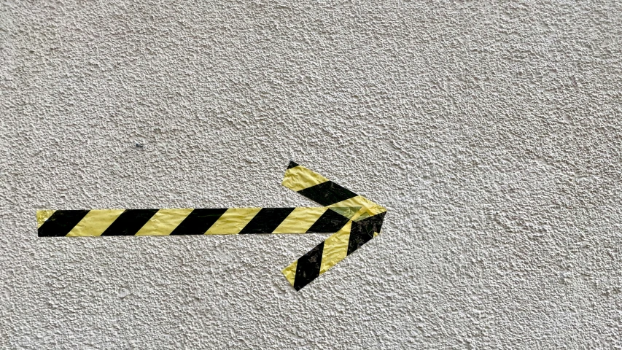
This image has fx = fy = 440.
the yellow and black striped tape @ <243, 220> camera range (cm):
83.9
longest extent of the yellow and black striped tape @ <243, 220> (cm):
65.0
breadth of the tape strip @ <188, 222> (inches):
1.8
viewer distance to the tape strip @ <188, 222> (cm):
83.8
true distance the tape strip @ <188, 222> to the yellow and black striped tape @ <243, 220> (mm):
105
